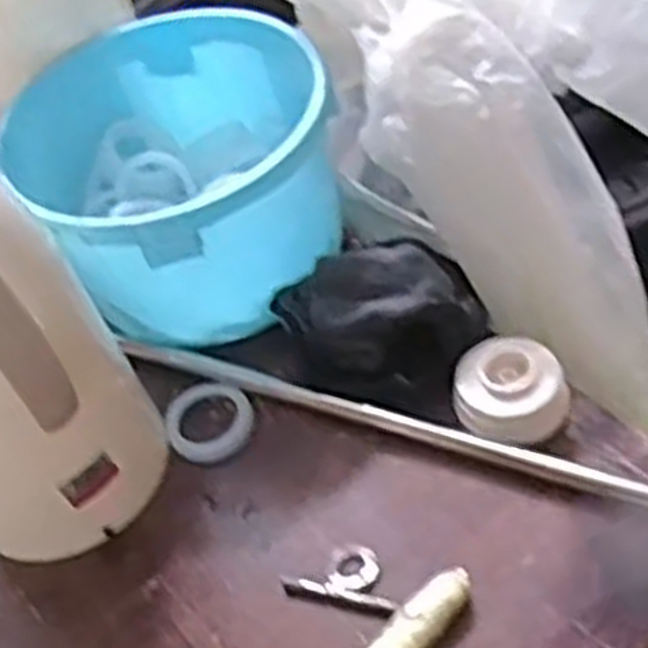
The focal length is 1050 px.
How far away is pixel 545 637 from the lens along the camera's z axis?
53.8cm

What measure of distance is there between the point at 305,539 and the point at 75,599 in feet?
0.456

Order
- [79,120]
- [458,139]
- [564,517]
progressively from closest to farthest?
[564,517], [458,139], [79,120]

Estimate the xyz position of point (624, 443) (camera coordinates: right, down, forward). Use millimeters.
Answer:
(181, 71, 615)

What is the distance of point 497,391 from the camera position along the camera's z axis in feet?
2.027

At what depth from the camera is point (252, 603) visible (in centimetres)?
59.1

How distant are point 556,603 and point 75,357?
298 millimetres

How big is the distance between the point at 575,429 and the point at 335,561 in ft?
0.551

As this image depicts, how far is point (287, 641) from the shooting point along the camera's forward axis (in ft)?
1.866

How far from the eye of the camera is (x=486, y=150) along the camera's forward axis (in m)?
0.638

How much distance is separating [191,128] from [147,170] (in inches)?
2.08

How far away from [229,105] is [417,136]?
0.218 metres

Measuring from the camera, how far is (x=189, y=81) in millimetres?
804

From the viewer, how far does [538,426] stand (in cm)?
63.4

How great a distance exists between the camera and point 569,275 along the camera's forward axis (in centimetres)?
65.6

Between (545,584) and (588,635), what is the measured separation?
3.8cm

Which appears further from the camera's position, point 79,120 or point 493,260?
point 79,120

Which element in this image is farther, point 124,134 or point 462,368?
point 124,134

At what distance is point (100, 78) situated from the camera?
0.798m

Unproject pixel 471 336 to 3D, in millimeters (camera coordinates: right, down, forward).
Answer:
(97, 9, 682)

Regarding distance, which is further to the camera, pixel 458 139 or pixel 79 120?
pixel 79 120

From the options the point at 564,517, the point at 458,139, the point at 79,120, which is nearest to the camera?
the point at 564,517

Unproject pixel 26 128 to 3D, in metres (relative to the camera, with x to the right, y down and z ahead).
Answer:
(-0.201, -0.131, 0.764)
